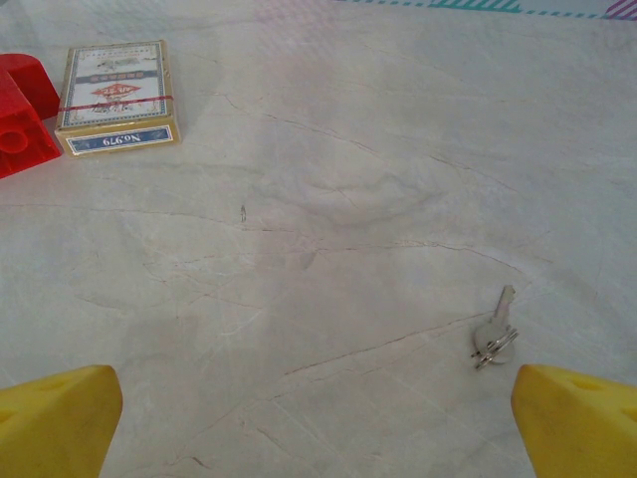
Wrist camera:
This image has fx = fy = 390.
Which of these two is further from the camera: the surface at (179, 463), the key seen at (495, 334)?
The key seen at (495, 334).
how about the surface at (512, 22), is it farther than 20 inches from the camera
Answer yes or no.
No.
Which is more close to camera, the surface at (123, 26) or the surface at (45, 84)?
The surface at (45, 84).
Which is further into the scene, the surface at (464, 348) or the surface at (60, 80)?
The surface at (60, 80).
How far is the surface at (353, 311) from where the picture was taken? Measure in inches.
Approximately 6.4 inches.
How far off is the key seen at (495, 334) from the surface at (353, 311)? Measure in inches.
Approximately 2.3 inches.
